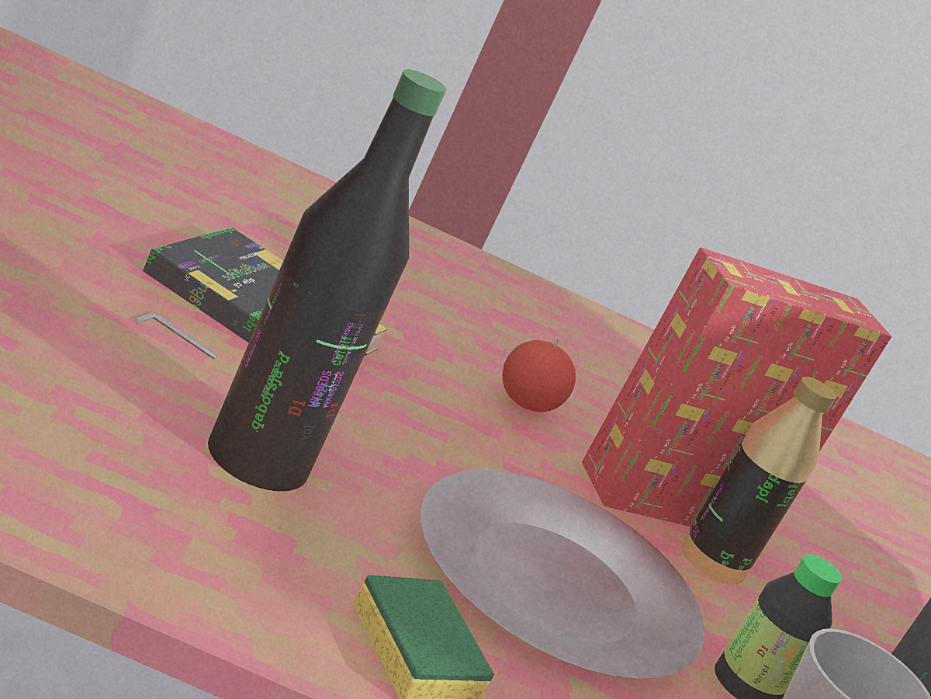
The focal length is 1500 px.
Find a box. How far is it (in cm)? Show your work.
Position in the image: (724, 380)
Endpoints: (669, 521), (801, 280)
Apparent span = √((801 − 669)² + (521 − 280)²) = 275 px
Actual span ≈ 22.7 cm
Distance = focal length × actual span / apparent span = 1500 × 22.7 / 275 = 123.8 cm
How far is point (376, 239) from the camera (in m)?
0.962
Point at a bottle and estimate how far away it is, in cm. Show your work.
Position in the image: (759, 485)
Endpoints: (704, 573), (823, 382)
Apparent span = √((823 − 704)² + (573 − 382)²) = 225 px
Actual span ≈ 18.0 cm
Distance = focal length × actual span / apparent span = 1500 × 18.0 / 225 = 120.0 cm
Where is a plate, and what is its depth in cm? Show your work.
Position in the image: (562, 574)
Endpoints: (426, 494), (699, 653)
Apparent span = √((699 − 426)² + (653 − 494)²) = 316 px
Actual span ≈ 22.5 cm
Distance = focal length × actual span / apparent span = 1500 × 22.5 / 316 = 106.8 cm
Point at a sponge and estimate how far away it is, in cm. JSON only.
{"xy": [422, 638], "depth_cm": 91.9}
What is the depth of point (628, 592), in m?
1.115
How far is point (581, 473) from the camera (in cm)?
126.0
